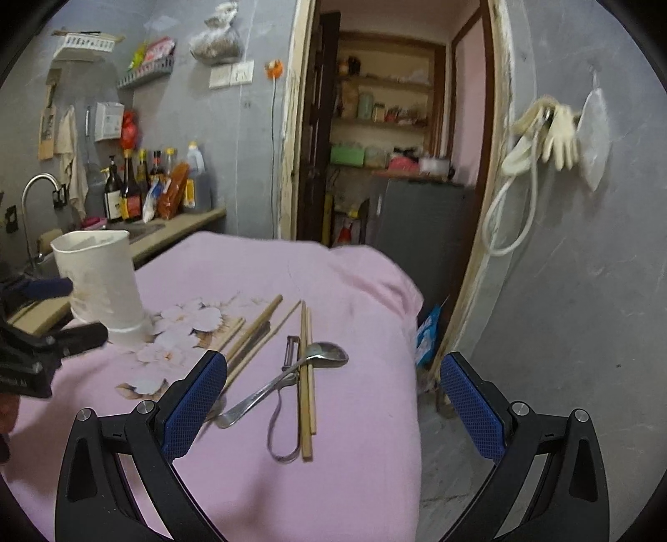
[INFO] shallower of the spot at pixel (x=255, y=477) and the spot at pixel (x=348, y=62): spot at pixel (x=255, y=477)
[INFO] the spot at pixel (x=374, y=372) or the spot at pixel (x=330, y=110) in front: spot at pixel (x=374, y=372)
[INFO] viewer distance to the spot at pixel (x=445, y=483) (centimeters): 62
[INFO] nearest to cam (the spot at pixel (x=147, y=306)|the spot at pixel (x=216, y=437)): spot at pixel (x=216, y=437)
